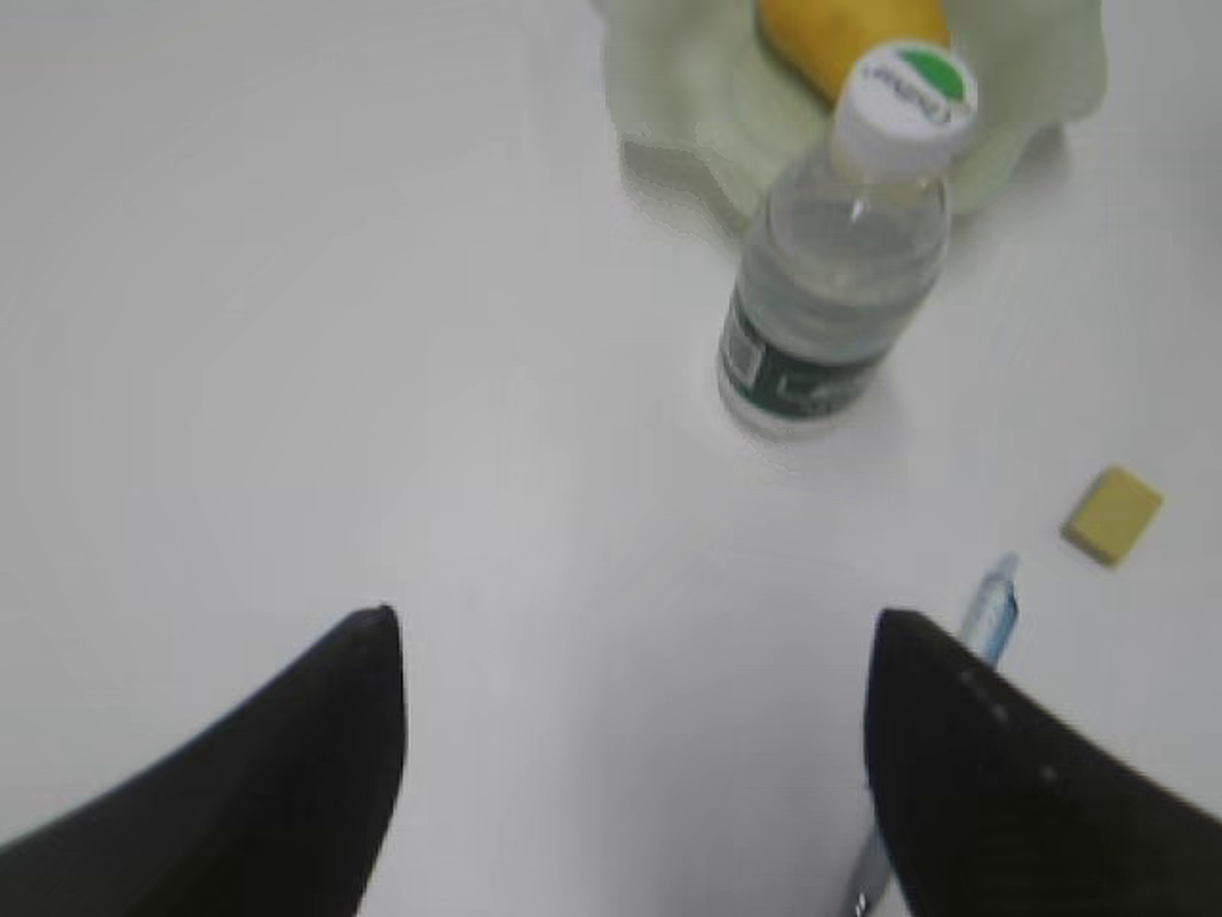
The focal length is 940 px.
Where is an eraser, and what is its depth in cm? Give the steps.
Pixel: (1114, 516)
Endpoints: (1085, 553), (1138, 478)
Apparent size = √((1138 - 1085)² + (553 - 478)²) = 92 px
True size ≈ 3.4 cm
Depth = focal length × true size / apparent size = 940 × 3.4 / 92 = 34.7 cm
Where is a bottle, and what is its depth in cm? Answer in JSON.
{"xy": [831, 287], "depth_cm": 26.9}
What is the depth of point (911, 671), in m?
0.102
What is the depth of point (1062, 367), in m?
0.381
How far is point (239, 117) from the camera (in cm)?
43.4
